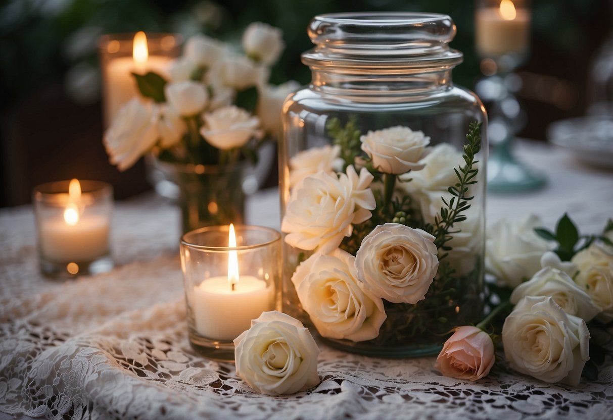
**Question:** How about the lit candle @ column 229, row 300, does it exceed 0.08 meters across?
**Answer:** no

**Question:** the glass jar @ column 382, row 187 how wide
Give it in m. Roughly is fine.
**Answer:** around 0.14 meters

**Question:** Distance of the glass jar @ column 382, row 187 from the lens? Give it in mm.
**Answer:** around 720 millimeters

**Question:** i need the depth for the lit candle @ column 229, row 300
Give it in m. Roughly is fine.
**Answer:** around 0.71 meters

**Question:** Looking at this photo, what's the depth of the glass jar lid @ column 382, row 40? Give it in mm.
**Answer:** around 715 millimeters

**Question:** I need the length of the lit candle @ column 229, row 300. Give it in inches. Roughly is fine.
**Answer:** around 3 inches

